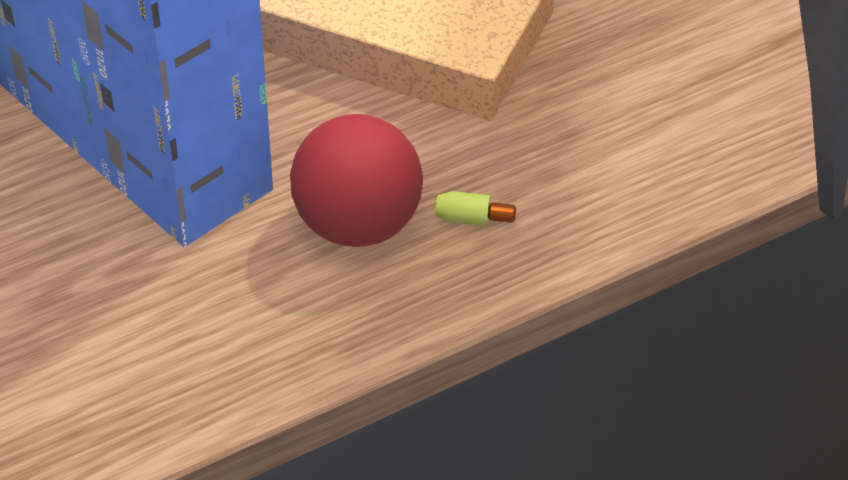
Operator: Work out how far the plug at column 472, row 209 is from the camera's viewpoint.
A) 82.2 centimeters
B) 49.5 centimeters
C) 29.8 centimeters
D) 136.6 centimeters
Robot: A) 82.2 centimeters
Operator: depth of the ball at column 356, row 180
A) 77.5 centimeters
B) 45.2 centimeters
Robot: A) 77.5 centimeters
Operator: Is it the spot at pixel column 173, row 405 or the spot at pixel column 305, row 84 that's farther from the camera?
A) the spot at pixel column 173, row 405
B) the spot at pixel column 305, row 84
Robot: B) the spot at pixel column 305, row 84
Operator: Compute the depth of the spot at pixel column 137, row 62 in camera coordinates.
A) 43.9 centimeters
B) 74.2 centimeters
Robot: B) 74.2 centimeters
